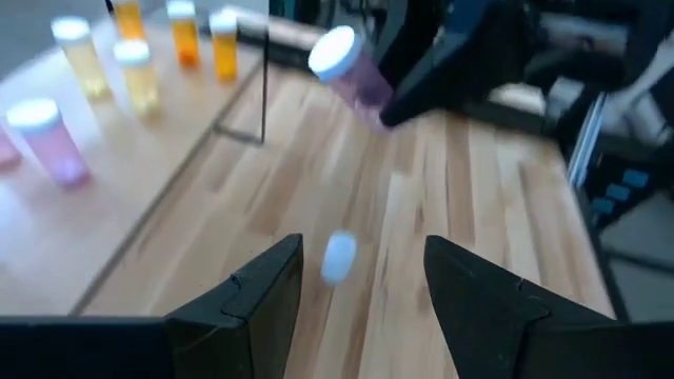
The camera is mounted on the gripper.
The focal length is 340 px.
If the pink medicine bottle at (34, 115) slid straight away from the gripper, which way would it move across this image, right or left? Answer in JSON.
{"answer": "left"}

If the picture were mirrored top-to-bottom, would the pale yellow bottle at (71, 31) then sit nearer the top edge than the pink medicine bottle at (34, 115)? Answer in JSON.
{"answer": "no"}

